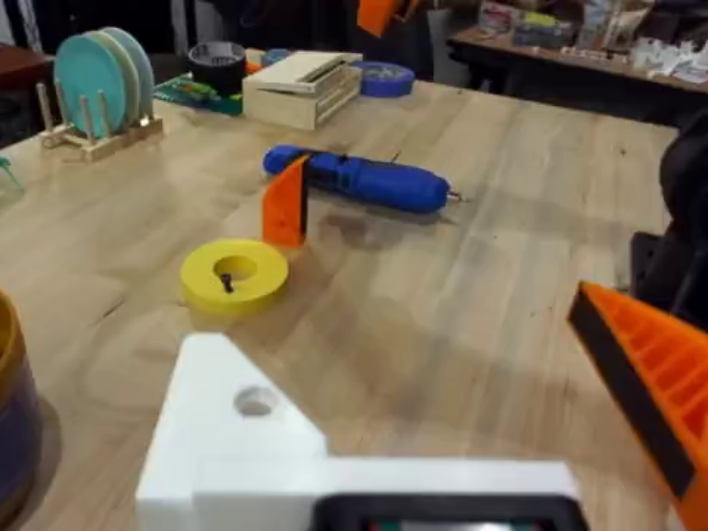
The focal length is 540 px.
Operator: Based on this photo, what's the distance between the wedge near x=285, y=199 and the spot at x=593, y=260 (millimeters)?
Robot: 296 mm
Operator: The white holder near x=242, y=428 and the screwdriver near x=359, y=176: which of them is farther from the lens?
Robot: the screwdriver
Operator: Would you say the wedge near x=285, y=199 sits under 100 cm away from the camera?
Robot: yes
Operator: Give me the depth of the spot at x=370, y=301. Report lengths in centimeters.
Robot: 44.7 cm
